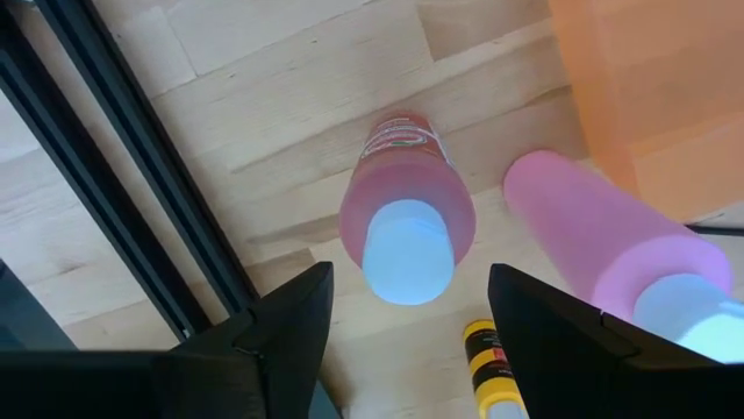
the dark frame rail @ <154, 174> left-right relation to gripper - Left
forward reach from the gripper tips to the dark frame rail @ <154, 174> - 15.4 centimetres
